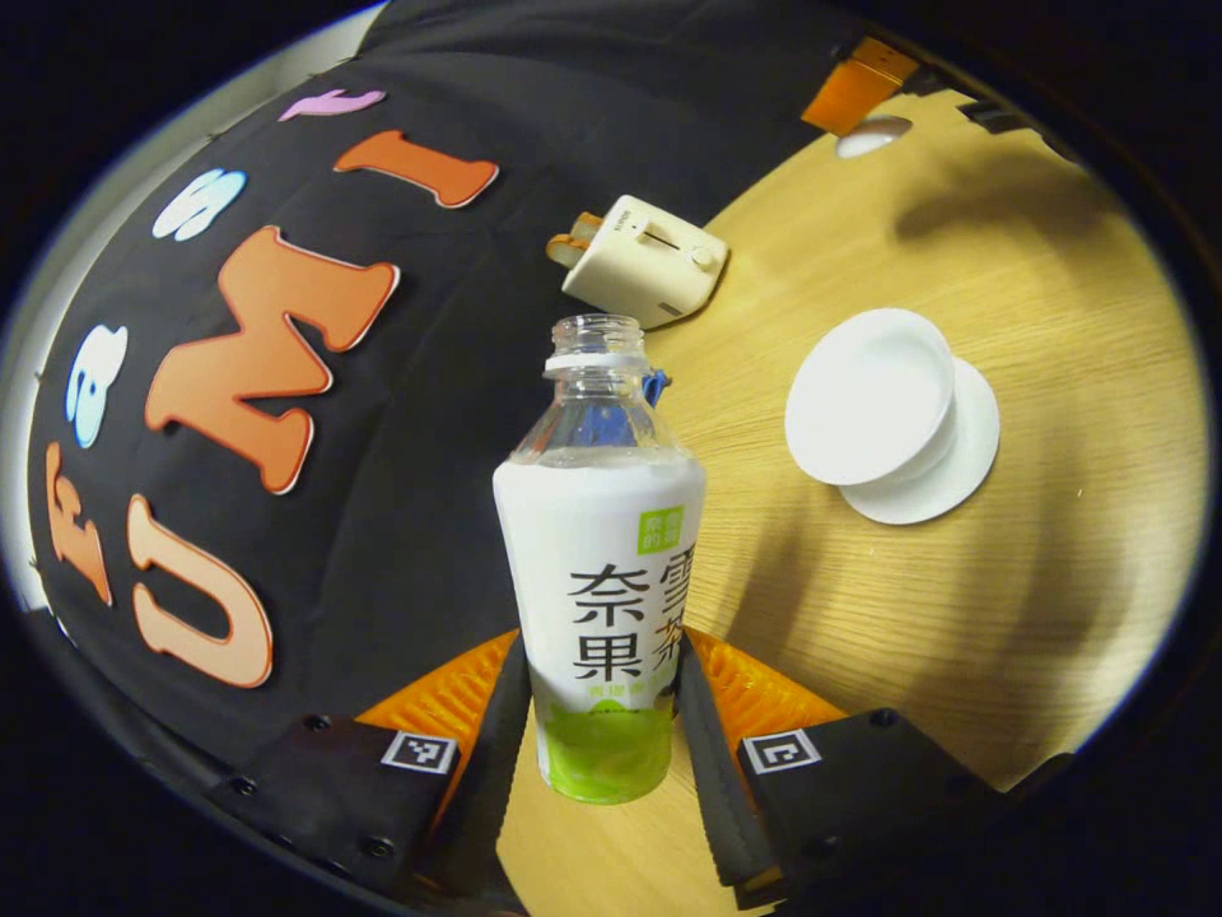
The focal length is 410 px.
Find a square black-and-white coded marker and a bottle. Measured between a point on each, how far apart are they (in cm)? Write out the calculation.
Square black-and-white coded marker: at (419, 753), depth ≈ 5.9 cm
Bottle: at (597, 561), depth ≈ 9.1 cm
Offset in the image plane ≈ 5.9 cm
Depth offset = 9.1 - 5.9 = 3.2 cm
Distance = √(offset in the image plane² + depth offset²) = √(5.9² + 3.2²) = 6.7 cm
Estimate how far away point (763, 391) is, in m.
0.25
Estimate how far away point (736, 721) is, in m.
0.08
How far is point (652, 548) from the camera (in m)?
0.09
